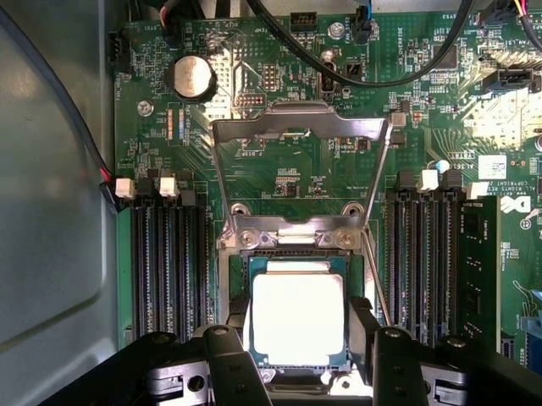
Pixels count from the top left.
The range from the camera to the spot at [512, 73] is 5.8 in.
Judging by eye, the cpu near [298, 315] is 6.1 in from the camera.
The range from the camera to the socket near [295, 255] is 6.2 in.
Of the spot at [166, 349] and the spot at [271, 326], the more distant from the viewpoint is the spot at [271, 326].
The 3D distance between the spot at [351, 183] and the spot at [519, 360] comes to 4.7 in.
